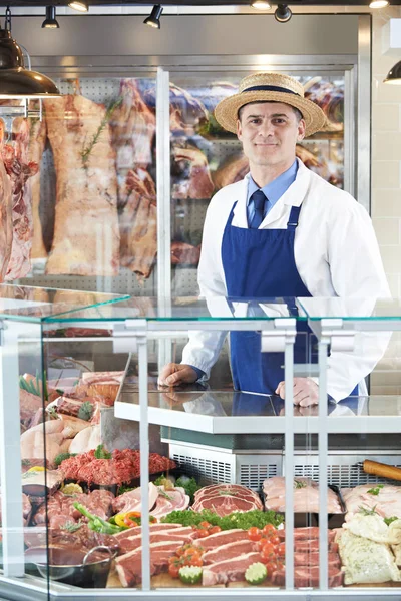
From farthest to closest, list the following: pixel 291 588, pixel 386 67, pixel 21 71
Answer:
pixel 386 67
pixel 21 71
pixel 291 588

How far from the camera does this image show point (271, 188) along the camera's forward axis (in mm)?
3779

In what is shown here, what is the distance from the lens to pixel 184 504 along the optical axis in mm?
2178

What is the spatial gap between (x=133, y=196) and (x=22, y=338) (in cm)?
348

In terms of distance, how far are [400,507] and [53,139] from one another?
3.81m

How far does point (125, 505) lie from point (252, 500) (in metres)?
0.34

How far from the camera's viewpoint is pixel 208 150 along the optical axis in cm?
532

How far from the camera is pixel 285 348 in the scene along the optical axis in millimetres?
1927

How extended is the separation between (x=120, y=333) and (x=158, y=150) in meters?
3.54

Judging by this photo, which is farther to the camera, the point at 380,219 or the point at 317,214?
the point at 380,219

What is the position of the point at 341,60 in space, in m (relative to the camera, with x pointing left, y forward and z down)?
(-0.89, 5.18, -1.51)

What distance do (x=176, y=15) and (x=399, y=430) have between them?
148 inches

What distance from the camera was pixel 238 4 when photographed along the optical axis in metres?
4.02

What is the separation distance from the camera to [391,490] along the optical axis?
2252 mm

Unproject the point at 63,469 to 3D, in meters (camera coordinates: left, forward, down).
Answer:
(0.35, 2.10, 0.43)

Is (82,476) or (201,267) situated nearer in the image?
(82,476)

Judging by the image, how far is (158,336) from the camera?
2.00 metres

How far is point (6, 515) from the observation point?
1982 mm

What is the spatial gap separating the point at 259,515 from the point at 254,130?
2211 mm

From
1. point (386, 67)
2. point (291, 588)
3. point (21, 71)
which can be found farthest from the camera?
point (386, 67)

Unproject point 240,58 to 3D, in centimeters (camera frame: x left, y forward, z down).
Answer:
(-25, 518, -153)

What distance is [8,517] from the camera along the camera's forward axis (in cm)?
198

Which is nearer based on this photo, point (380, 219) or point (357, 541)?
point (357, 541)
